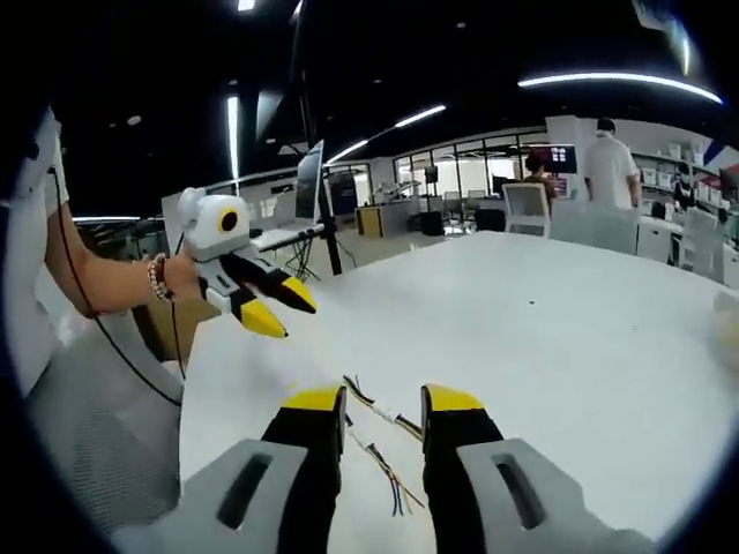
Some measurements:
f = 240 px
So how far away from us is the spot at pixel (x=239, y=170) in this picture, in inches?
About 185.6 inches
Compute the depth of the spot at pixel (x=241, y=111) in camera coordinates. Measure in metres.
About 2.591 metres
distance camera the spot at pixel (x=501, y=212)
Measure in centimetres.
About 358.0 centimetres
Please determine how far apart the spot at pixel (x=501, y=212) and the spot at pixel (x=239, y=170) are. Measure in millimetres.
About 5667 millimetres
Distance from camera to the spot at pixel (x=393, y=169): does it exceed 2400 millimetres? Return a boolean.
True
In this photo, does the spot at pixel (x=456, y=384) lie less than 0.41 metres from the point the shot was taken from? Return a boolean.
True
